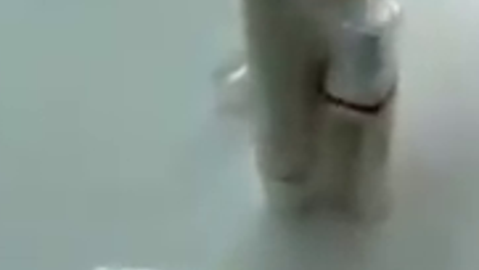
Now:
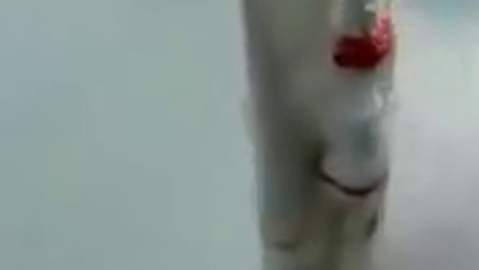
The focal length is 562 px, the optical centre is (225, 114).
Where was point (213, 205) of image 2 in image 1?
[202, 141]
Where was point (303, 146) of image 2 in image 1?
[304, 68]
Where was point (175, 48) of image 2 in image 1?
out of view
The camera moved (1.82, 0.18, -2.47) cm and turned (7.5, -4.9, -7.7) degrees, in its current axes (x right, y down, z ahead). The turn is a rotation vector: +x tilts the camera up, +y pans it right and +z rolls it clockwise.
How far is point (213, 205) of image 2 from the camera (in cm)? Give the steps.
Same point in image 1: (202, 141)
Lens distortion: small
Without the rotation = (202, 141) rotated by (-7.5, 4.9, 7.7) degrees = (242, 215)
Disparity in x = 242 - 213 = 29 px
Pixels from centre = 242 - 225 = 17 px
Depth = (focal length × move right - pixels from centre × move ahead) / disparity = (562 × 1.82 - 17 × (-2.47)) / 29 = (1022.84 - (-41.99)) / 29 = 1064.83 / 29 = 36.7 cm
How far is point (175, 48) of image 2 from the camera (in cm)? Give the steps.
Same point in image 1: out of view, so can't triangulate
Estimated depth ≈ 53.9 cm
